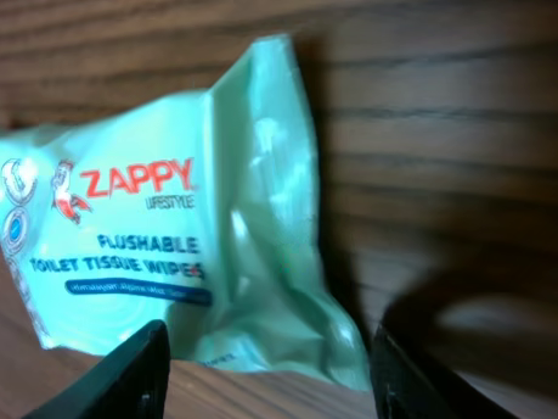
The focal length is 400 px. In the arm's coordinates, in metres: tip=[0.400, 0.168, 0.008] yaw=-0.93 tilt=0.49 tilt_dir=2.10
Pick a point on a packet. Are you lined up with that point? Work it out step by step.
Packet: at (155, 200)
Spot straight below the gripper: (267, 343)
Gap right in the picture ≈ -0.029 m
Gap up in the picture ≈ 0.033 m
Picture right, in the arm's axes = (cos(yaw), sin(yaw)) = (cos(-0.93), sin(-0.93)) = (0.598, -0.802)
Picture up, in the arm's axes = (-sin(yaw), cos(yaw)) = (0.802, 0.598)
Move = gap right × picture right + gap up × picture up = -0.029 × (0.598, -0.802) + 0.033 × (0.802, 0.598) = (0.009, 0.043) m
Goal = tip + move = (0.400, 0.168) + (0.009, 0.043) = (0.409, 0.211) m
Length of the move = √(0.009² + 0.043²) = 0.044 m
Lined up (within 0.02 m)? 0.044 ≥ 0.02, so no
